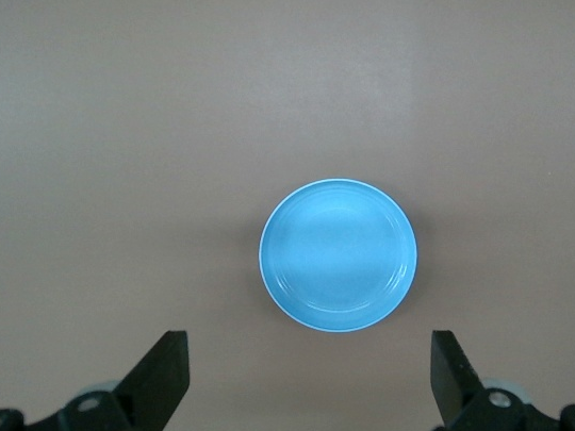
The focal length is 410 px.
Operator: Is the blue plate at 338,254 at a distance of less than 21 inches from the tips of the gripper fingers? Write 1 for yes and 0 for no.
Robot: 1
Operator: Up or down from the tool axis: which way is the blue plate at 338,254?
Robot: down
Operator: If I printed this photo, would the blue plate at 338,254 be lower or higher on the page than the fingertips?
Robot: higher
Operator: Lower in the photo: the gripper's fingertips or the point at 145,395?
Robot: the point at 145,395
